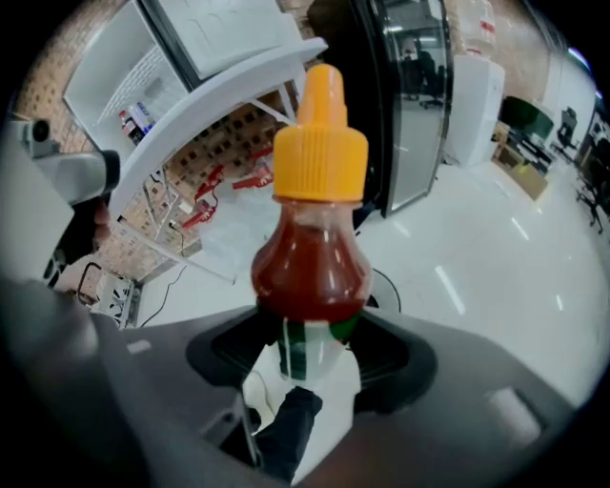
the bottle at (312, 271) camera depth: 0.051 metres
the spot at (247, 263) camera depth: 0.543 metres
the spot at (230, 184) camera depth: 0.621 metres
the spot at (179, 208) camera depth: 0.822 metres
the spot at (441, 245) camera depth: 0.571 metres
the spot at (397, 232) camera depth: 0.688 metres
